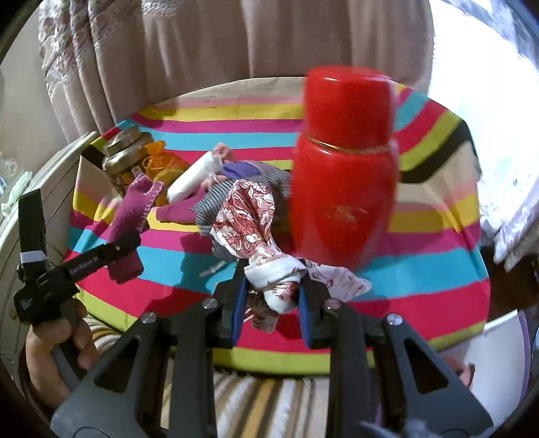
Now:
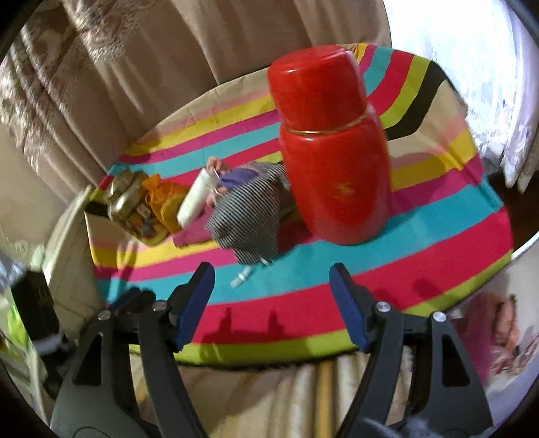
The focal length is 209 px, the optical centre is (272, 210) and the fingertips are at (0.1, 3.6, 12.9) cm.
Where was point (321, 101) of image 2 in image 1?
[349, 119]
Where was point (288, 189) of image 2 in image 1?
[287, 197]
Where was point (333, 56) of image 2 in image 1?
[374, 79]
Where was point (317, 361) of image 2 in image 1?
[260, 376]
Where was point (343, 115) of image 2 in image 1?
[366, 139]
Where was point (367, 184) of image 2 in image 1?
[366, 216]
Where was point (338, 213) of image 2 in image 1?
[328, 236]
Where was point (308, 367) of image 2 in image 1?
[250, 379]
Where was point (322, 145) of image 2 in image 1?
[336, 162]
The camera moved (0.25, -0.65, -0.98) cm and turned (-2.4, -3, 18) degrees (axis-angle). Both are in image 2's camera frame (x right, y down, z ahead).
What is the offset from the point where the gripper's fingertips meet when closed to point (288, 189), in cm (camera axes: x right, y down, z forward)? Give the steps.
Same point in image 1: (287, 197)
Lens distortion: small
Without the rotation = (287, 197) rotated by (2.4, 3, -18) degrees = (292, 182)
Parallax in y = 182 - 189 = -7 px, too small to triangulate
Estimated depth ≈ 28.2 cm
Right of the camera = (x - centre x) × depth / focal length = (288 - 272) × 28.2 / 209 = 2.2 cm
Down from the camera = (y - centre y) × depth / focal length = (189 - 210) × 28.2 / 209 = -2.8 cm
From the fingertips = (right, down, depth) - fingertips = (2.2, -2.8, 28.2) - (0.1, 3.6, 12.9) = (2.1, -6.4, 15.3) cm
If I closed now, would that point be between the fingertips? no
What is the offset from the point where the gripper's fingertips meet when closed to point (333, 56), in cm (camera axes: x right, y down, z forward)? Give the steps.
Same point in image 1: (374, 79)
Lens distortion: too large to triangulate
Estimated depth ≈ 12.5 cm
Right of the camera ≈ 4.8 cm
Down from the camera ≈ -12.0 cm
From the fingertips = (right, down, depth) - fingertips = (4.8, -12.0, 12.5) - (0.1, 3.6, 12.9) = (4.7, -15.6, -0.4) cm
If I closed now, would that point be between the fingertips? no
